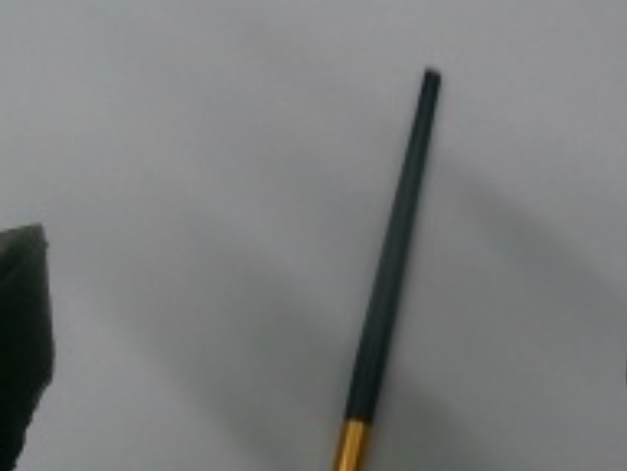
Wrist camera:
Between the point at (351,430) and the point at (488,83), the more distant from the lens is the point at (488,83).
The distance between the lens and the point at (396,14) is 23 centimeters.
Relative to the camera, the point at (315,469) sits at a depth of 19 centimeters.
